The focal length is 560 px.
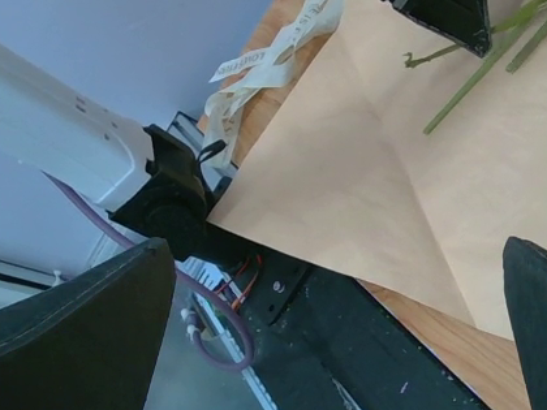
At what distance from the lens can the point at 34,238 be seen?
789 mm

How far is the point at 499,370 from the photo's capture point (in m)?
0.328

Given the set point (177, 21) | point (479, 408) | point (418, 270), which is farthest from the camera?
point (177, 21)

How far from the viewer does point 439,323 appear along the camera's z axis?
0.371 meters

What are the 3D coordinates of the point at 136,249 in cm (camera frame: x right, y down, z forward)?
(-3.2, 1.0, 13.6)

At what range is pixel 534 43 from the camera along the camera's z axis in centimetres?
38.3

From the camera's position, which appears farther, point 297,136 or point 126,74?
point 126,74

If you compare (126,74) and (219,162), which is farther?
(126,74)

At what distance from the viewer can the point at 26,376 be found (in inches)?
3.39

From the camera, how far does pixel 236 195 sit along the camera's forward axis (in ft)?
1.699

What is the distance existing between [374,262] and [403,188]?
0.217 feet

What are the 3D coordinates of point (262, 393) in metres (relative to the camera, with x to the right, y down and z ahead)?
(-0.008, 0.156, 0.472)

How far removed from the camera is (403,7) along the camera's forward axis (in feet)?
1.178

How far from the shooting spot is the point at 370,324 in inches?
16.29

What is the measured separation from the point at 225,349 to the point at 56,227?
1.234 feet

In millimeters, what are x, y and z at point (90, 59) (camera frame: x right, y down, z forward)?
(-225, -182, 716)

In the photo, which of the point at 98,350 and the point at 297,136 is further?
the point at 297,136

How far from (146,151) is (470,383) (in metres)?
0.293

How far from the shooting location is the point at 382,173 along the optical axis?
0.456 meters

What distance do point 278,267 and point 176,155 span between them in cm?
13.3

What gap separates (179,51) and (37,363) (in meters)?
0.708

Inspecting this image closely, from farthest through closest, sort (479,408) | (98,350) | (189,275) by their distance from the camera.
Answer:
(189,275)
(479,408)
(98,350)

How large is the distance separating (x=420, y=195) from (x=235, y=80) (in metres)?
0.373
